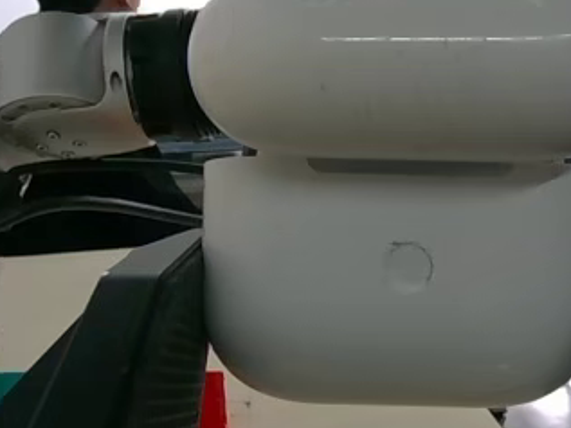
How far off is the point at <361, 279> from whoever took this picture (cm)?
8.3 centimeters, roughly.
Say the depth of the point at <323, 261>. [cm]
Its depth is about 8.4 centimeters.
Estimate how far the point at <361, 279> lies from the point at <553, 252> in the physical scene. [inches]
roughly 0.9 inches
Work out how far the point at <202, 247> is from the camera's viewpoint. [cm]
The depth is 9.3 centimeters.
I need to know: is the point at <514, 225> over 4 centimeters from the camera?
yes
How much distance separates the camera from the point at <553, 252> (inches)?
The depth is 3.2 inches.
